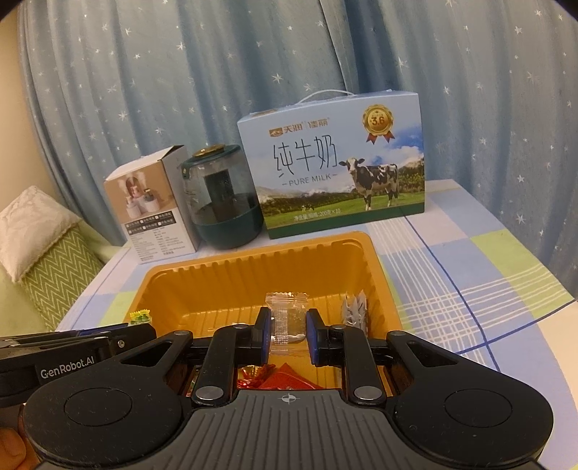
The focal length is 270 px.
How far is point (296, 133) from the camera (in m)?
0.364
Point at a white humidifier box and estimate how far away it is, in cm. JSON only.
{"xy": [154, 202], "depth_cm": 42.4}
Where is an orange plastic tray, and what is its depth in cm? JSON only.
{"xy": [231, 271], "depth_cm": 30.4}
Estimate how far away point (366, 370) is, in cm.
6.7
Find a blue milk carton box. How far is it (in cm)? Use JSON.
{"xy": [335, 166], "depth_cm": 38.8}
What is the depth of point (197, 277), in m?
0.311
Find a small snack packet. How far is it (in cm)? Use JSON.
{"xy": [354, 308], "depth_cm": 23.4}
